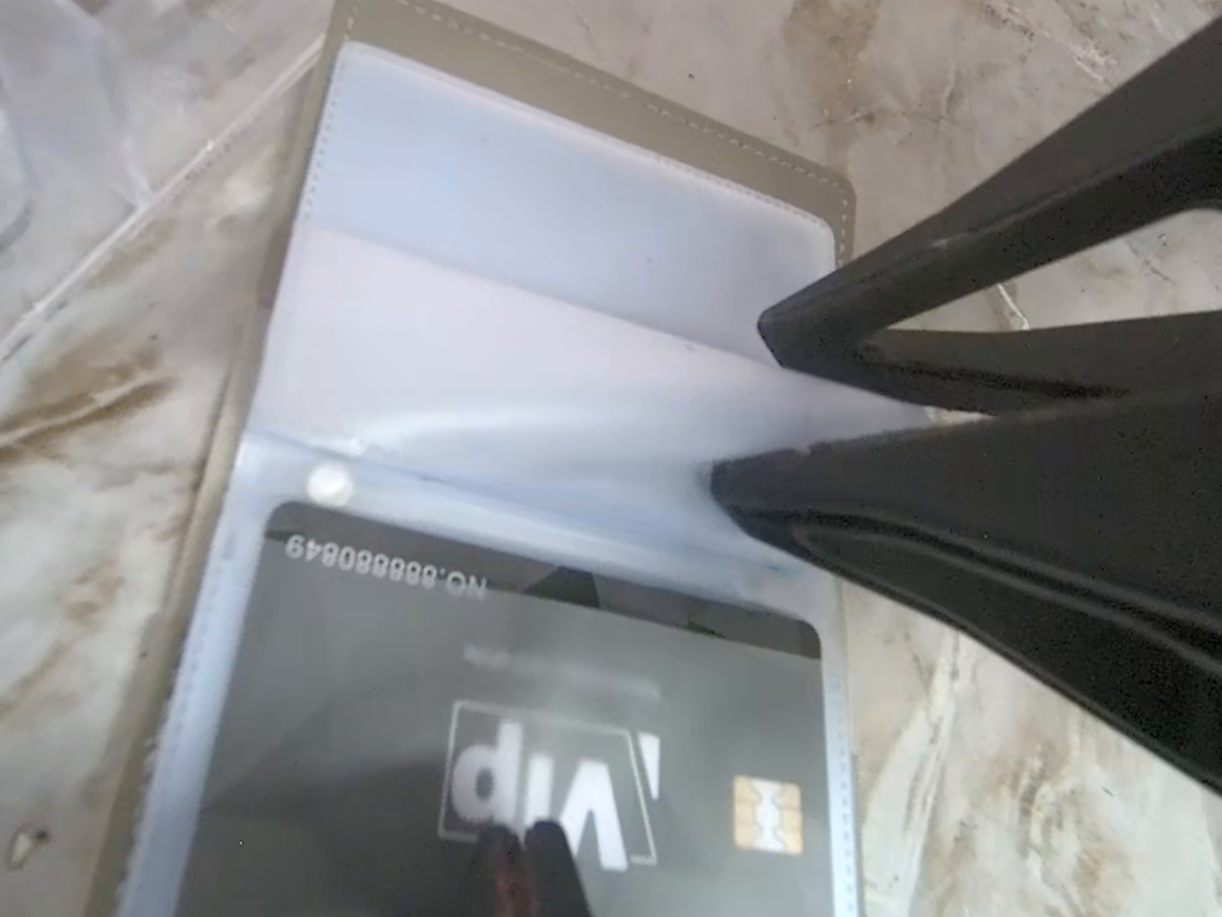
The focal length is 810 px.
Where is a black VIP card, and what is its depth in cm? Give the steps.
Position in the image: (457, 688)
Opposite edges: (213, 757), (831, 900)
Span in pixels = sqrt((831 - 213)**2 + (900 - 757)**2) = 634 px
Physical span ~ 8.1 cm
Distance = focal length * physical span / span in pixels = 810 * 8.1 / 634 = 10.3 cm
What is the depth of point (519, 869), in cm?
8.6
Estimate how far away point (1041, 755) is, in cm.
14.4
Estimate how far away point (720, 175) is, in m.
0.147
